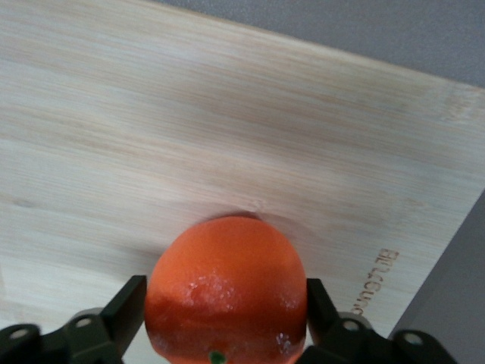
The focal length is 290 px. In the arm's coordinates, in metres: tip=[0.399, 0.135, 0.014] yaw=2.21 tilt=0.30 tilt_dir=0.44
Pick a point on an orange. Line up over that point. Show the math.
Orange: at (228, 291)
Going straight down, the gripper lands at: (228, 286)
Error right in the image: about 0.006 m
Error up in the image: about 0.039 m
Image right, in the arm's axes = (cos(yaw), sin(yaw)) = (cos(2.21), sin(2.21)) = (-0.597, 0.803)
Image up, in the arm's axes = (-sin(yaw), cos(yaw)) = (-0.803, -0.597)
Move = error right * image right + error up * image up = 0.006 * (-0.597, 0.803) + 0.039 * (-0.803, -0.597) = (-0.035, -0.018) m
Goal = tip + move = (0.399, 0.135) + (-0.035, -0.018) = (0.364, 0.117) m
Distance to move = sqrt((-0.035)^2 + (-0.018)^2) = 0.039 m
Lined up before moving (within 0.02 m)? 0.039 >= 0.02, so no
